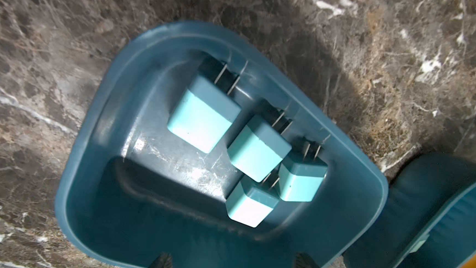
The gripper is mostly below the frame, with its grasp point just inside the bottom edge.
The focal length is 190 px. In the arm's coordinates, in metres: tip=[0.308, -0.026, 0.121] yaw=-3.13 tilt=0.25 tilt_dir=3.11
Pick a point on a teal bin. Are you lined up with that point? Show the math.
Teal bin: pixel (440, 186)
Going straight down, the gripper lands at: (205, 161)
Error right in the image ~ 0.258 m
Error up in the image ~ -0.036 m
Image right, in the arm's axes = (cos(yaw), sin(yaw)) = (cos(-3.13), sin(-3.13)) = (-1.000, -0.012)
Image up, in the arm's axes = (-sin(yaw), cos(yaw)) = (0.012, -1.000)
Move = error right * image right + error up * image up = 0.258 * (-1.000, -0.012) + (-0.036) * (0.012, -1.000) = (-0.258, 0.033) m
New position = tip + move = (0.308, -0.026) + (-0.258, 0.033) = (0.050, 0.007) m
Length of the move = sqrt((-0.258)**2 + 0.033**2) = 0.260 m
Lined up (within 0.02 m)? 0.260 >= 0.02, so no
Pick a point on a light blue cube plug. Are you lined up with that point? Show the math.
Light blue cube plug: pixel (205, 113)
Going straight down, the gripper lands at: (205, 161)
Error right in the image ~ 0.000 m
Error up in the image ~ 0.053 m
Image right, in the arm's axes = (cos(yaw), sin(yaw)) = (cos(-3.13), sin(-3.13)) = (-1.000, -0.012)
Image up, in the arm's axes = (-sin(yaw), cos(yaw)) = (0.012, -1.000)
Move = error right * image right + error up * image up = 0.000 * (-1.000, -0.012) + 0.053 * (0.012, -1.000) = (0.001, -0.053) m
New position = tip + move = (0.308, -0.026) + (0.001, -0.053) = (0.309, -0.079) m
Length of the move = sqrt(0.001**2 + (-0.053)**2) = 0.053 m
Lined up (within 0.02 m)? 0.053 >= 0.02, so no
